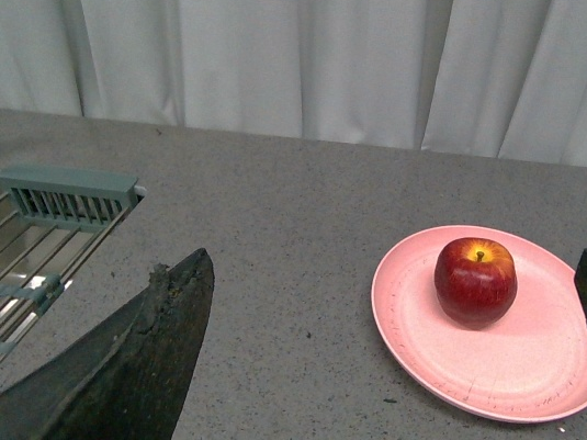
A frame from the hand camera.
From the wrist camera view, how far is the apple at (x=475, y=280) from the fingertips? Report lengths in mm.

313

